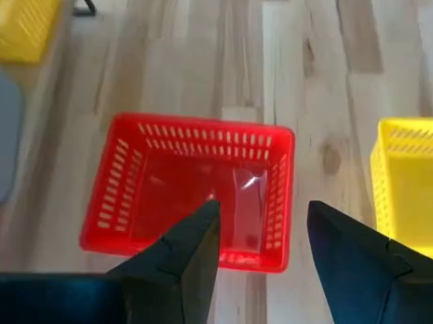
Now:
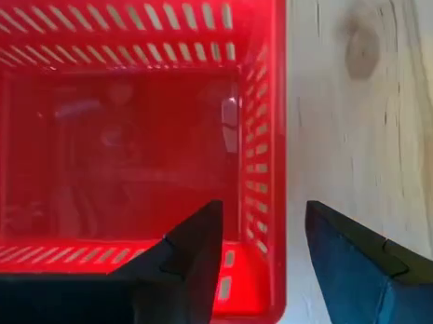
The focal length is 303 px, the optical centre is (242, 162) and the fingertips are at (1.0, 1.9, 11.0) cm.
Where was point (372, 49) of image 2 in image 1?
[337, 160]
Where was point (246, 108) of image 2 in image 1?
[272, 181]
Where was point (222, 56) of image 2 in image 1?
[261, 156]
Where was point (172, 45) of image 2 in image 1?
[239, 148]
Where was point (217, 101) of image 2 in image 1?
[256, 176]
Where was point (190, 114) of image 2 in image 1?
[241, 181]
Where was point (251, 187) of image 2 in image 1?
[272, 218]
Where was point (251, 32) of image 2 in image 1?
[279, 148]
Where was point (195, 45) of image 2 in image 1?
[250, 150]
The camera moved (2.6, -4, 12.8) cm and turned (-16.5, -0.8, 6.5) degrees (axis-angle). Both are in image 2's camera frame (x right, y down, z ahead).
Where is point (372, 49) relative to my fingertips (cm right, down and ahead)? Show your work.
Match in image 1: (337, 160)
Lens distortion: small
Without the rotation = (337, 160) rotated by (16.5, 0.8, -6.5) degrees = (341, 58)
Disparity in x = 341 - 372 = -31 px
Pixels from centre = 341 - 242 = 99 px
Depth = (focal length * move right - pixels from centre * move ahead) / disparity = (303 * 2.6 - 99 * 12.8) / (-31) = (787.8 - 1267.2) / (-31) = -479.4 / (-31) = 15.5 cm
Right of the camera = (x - centre x) * depth / focal length = (372 - 242) * 15.5 / 303 = 6.7 cm
Down from the camera = (y - centre y) * depth / focal length = (49 - 162) * 15.5 / 303 = -5.8 cm
Offset = (right, down, depth) - fingertips = (6.7, -5.8, 15.5) - (1.0, 1.9, 11.0) = (5.7, -7.7, 4.5) cm
Is that point where the fingertips would close? no
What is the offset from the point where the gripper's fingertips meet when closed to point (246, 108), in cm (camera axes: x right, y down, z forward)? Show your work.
Match in image 1: (272, 181)
Lens distortion: small
Without the rotation = (272, 181) rotated by (16.5, 0.8, -6.5) degrees = (274, 89)
Disparity in x = 274 - 246 = 28 px
Pixels from centre = 274 - 242 = 32 px
Depth = (focal length * move right - pixels from centre * move ahead) / disparity = (303 * 2.6 - 32 * 12.8) / 28 = (787.8 - 409.6) / 28 = 378.2 / 28 = 13.5 cm
Right of the camera = (x - centre x) * depth / focal length = (246 - 242) * 13.5 / 303 = 0.2 cm
Down from the camera = (y - centre y) * depth / focal length = (108 - 162) * 13.5 / 303 = -2.4 cm
Offset = (right, down, depth) - fingertips = (0.2, -2.4, 13.5) - (1.0, 1.9, 11.0) = (-0.8, -4.3, 2.5) cm
Is that point where the fingertips would close? no
